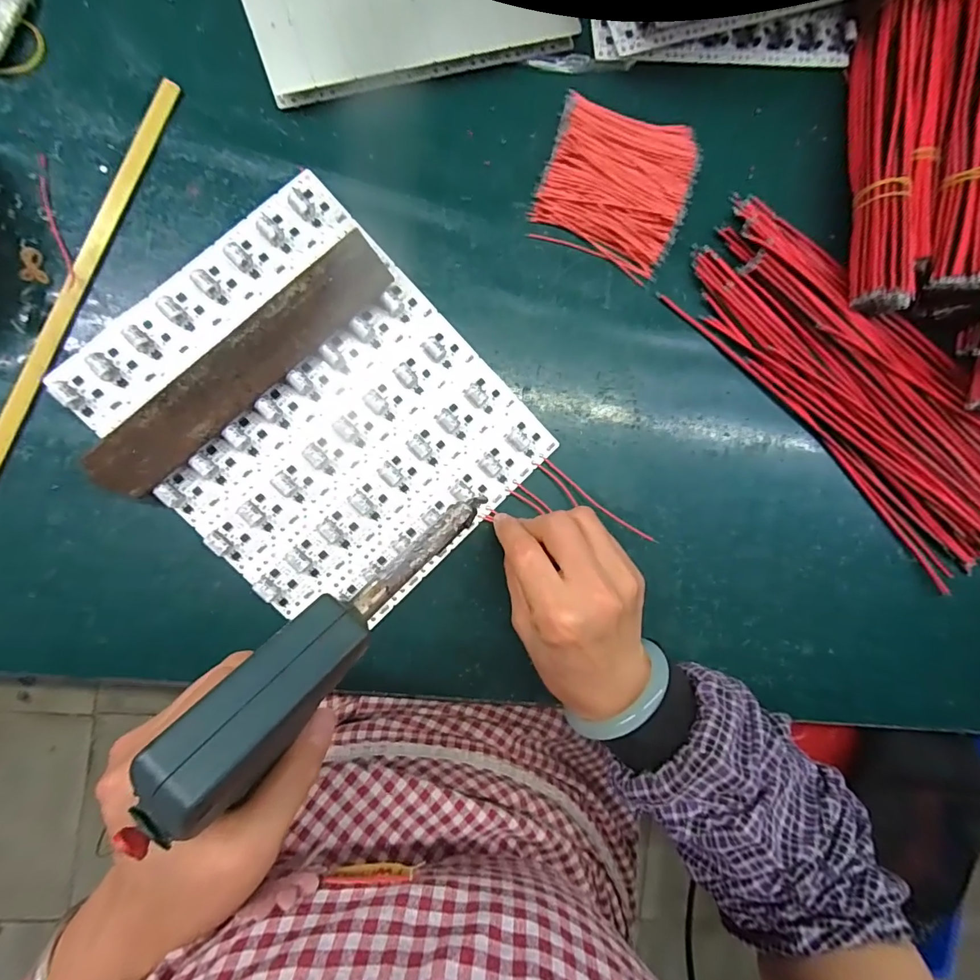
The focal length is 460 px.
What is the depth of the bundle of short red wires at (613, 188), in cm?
31.5
